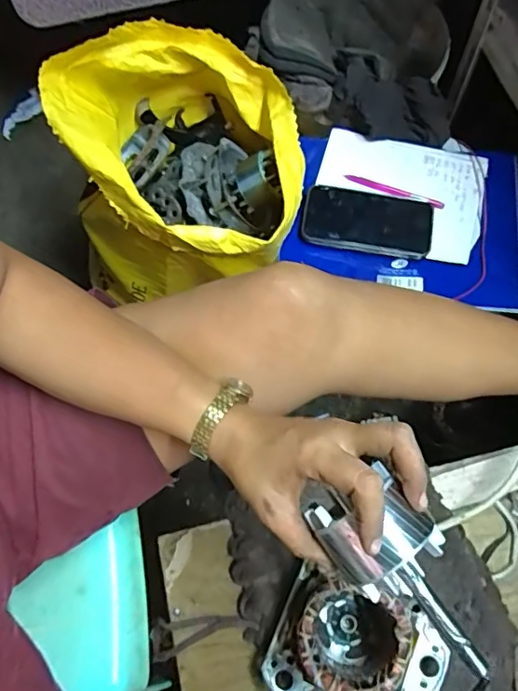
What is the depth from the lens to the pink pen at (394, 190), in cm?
70.1
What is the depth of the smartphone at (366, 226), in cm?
68.7
